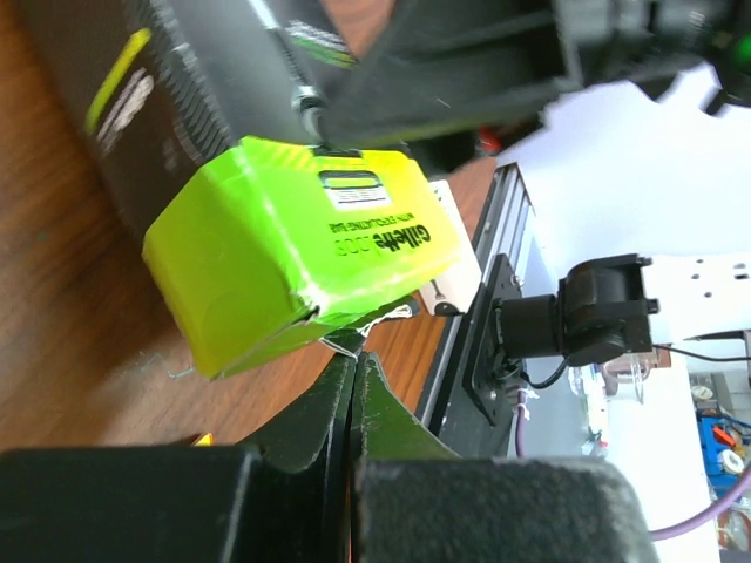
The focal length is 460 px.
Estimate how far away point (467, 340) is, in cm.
42.6
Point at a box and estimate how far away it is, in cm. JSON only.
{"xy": [275, 235], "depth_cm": 11.2}
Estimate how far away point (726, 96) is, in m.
0.211
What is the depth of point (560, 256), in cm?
75.8
